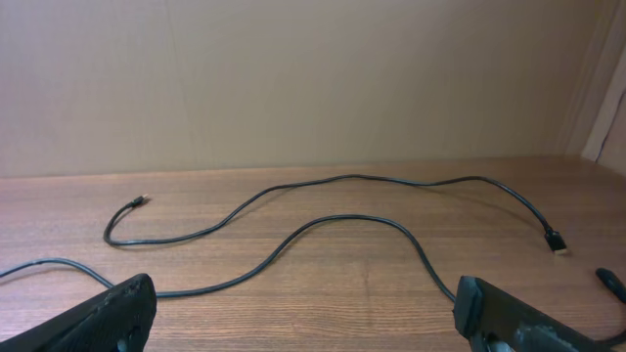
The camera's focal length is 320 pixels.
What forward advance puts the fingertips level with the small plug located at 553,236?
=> Approx. 23.8 cm.
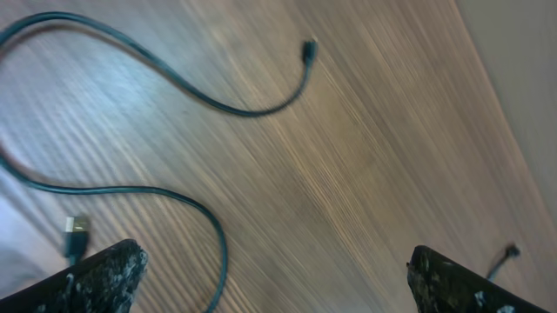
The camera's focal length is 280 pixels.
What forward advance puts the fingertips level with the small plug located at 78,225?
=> Approx. 11.3 cm.
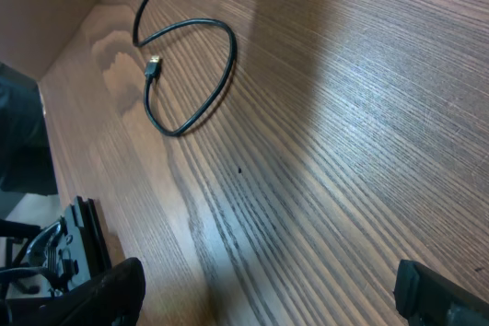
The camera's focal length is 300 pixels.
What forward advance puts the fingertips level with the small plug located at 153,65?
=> Approx. 30.7 cm.
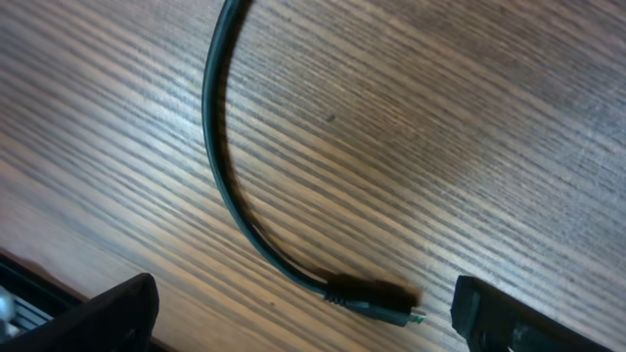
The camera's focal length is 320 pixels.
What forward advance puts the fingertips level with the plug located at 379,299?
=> Approx. 3.6 cm.
